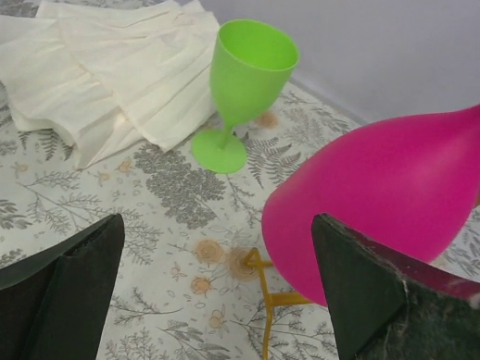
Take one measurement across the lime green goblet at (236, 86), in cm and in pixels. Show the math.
Physical size ≈ 18.3 cm
Opposite edges: (198, 161), (269, 25)
Size in pixels = √((269 − 198)² + (161 − 25)²) = 153 px
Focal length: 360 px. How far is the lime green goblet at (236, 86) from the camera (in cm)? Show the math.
Distance from the camera = focal length × physical size / size in pixels = 360 × 18.3 / 153 = 43.1 cm
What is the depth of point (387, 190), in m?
0.160
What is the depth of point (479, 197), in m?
0.198
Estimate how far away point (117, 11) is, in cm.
56.9
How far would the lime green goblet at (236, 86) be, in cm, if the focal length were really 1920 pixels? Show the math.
Distance from the camera = focal length × physical size / size in pixels = 1920 × 18.3 / 153 = 229.6 cm
